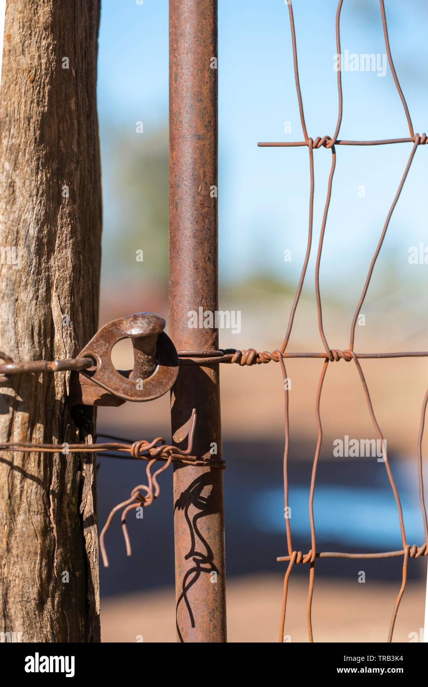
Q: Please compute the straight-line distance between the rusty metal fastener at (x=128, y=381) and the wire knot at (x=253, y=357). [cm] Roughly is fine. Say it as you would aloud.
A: Ten centimetres
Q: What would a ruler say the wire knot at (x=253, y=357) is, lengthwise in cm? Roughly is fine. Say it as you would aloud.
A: Three centimetres
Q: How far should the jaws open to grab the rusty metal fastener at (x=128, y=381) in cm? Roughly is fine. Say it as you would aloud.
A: Six centimetres
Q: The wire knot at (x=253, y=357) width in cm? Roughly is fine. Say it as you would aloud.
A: One centimetre
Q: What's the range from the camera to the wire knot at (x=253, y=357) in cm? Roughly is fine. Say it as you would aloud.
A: Sixty-seven centimetres
